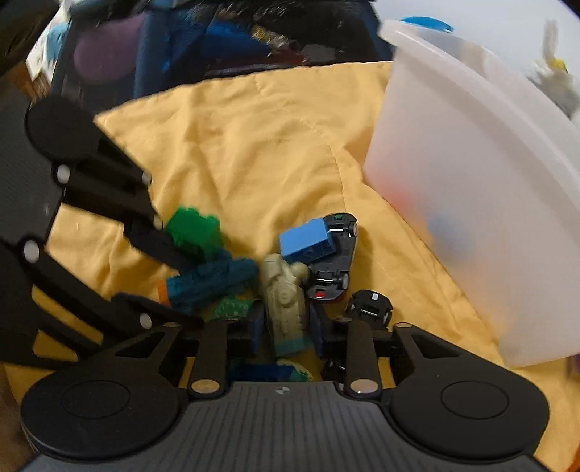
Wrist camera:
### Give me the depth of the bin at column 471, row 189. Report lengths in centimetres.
13.2 centimetres or so.

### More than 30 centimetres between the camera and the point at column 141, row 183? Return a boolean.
False

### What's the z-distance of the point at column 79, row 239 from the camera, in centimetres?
That's 16.2 centimetres.

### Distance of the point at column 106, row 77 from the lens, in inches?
Somewhere near 18.5 inches.

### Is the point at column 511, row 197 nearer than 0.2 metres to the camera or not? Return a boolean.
True

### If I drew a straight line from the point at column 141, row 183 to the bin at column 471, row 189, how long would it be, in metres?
I get 0.188 metres.

